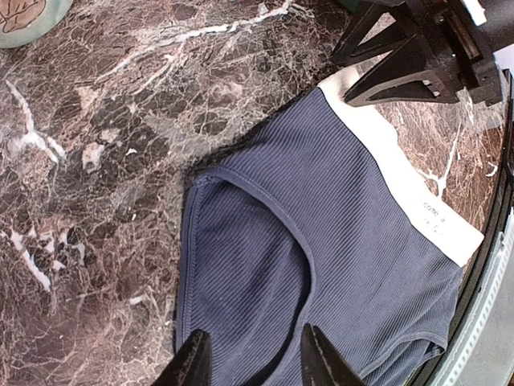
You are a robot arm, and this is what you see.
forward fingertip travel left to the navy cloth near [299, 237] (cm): 7.1
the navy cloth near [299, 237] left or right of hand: right
